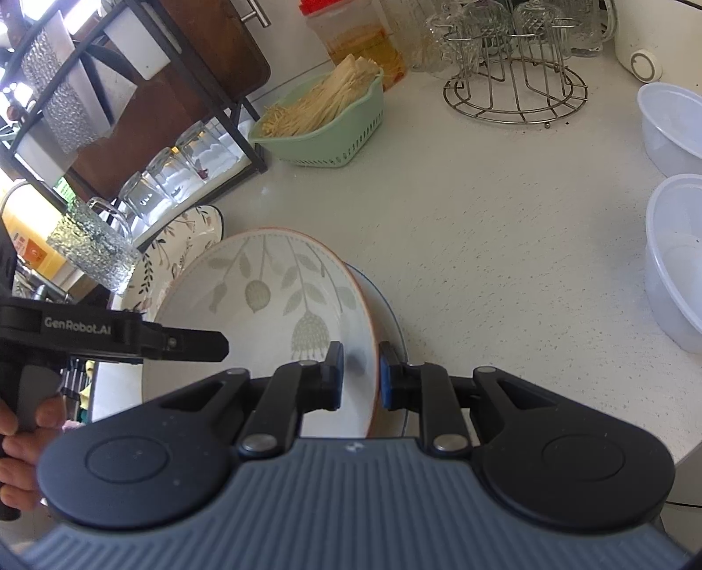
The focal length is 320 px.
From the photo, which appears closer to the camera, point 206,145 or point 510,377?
point 510,377

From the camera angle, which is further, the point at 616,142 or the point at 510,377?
the point at 616,142

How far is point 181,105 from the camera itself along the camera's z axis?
37.1 centimetres

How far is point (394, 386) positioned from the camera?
0.092 meters

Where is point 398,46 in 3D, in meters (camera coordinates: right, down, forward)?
(0.059, -0.309, 0.373)

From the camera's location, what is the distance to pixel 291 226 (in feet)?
0.999

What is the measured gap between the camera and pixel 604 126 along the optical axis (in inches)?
8.55

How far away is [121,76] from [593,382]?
0.516m

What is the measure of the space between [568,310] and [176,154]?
484mm

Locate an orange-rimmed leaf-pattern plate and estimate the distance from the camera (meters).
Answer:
[263,315], 0.199 meters

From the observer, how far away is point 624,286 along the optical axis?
0.151 metres

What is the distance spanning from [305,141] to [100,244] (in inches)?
12.06

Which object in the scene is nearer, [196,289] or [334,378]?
[334,378]

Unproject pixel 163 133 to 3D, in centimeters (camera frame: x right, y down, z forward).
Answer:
(-28.3, -20.0, 38.8)

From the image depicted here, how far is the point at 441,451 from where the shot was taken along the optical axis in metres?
0.052

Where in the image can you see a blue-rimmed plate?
(388, 307)

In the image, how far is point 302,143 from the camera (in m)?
0.280

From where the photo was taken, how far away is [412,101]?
35.0 cm

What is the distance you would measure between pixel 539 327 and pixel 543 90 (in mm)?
267
